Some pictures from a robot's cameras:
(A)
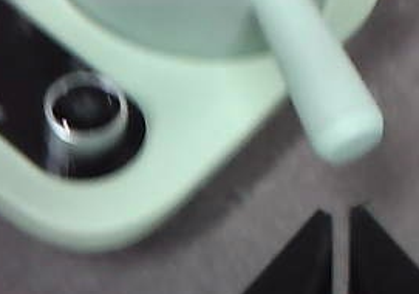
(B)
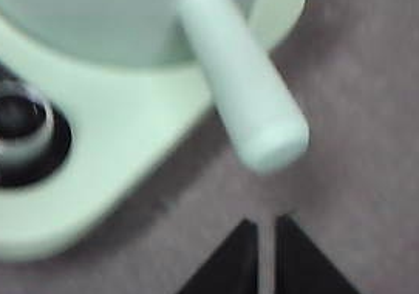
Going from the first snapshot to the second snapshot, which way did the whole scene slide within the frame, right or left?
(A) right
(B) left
B
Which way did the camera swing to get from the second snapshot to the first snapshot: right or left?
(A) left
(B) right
A
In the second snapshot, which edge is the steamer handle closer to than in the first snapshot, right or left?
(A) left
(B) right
A
